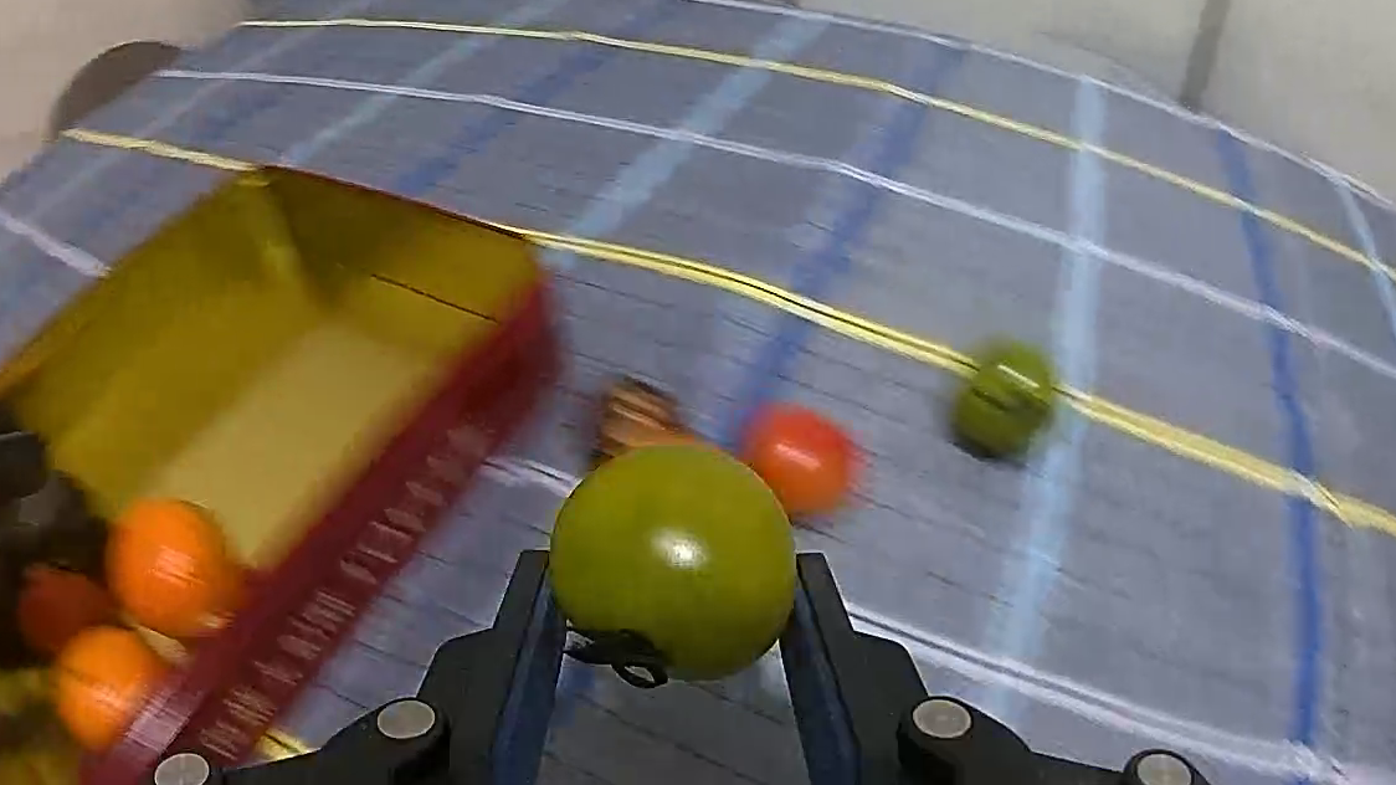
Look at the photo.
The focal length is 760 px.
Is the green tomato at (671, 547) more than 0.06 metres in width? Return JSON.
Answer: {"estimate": false}
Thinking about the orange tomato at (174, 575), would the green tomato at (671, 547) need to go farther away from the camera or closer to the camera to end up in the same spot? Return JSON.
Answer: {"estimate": "farther"}
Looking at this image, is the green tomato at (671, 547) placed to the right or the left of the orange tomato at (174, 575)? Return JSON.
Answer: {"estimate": "right"}
